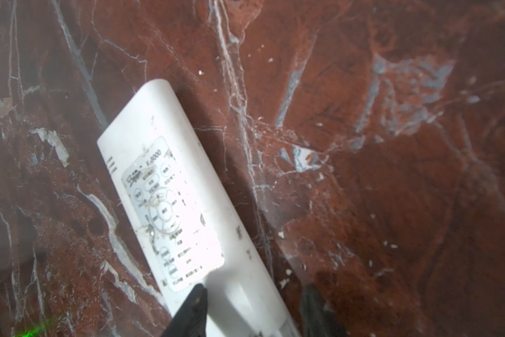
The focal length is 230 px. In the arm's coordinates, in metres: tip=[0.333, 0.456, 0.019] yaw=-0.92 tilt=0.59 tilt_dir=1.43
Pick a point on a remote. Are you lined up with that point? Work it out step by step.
Remote: pixel (169, 189)
Where the gripper would land: (249, 294)
Gap right in the picture ≈ -0.035 m
Gap up in the picture ≈ 0.040 m
Picture right, in the arm's axes = (cos(yaw), sin(yaw)) = (cos(-0.92), sin(-0.92)) = (0.606, -0.796)
Picture up, in the arm's axes = (-sin(yaw), cos(yaw)) = (0.796, 0.606)
Move = gap right · picture right + gap up · picture up = -0.035 · (0.606, -0.796) + 0.040 · (0.796, 0.606) = (0.011, 0.052) m
Target = tip + move = (0.333, 0.456) + (0.011, 0.052) = (0.344, 0.508) m
Distance to move = √(0.011² + 0.052²) = 0.053 m
Lined up (within 0.02 m)? 0.053 ≥ 0.02, so no
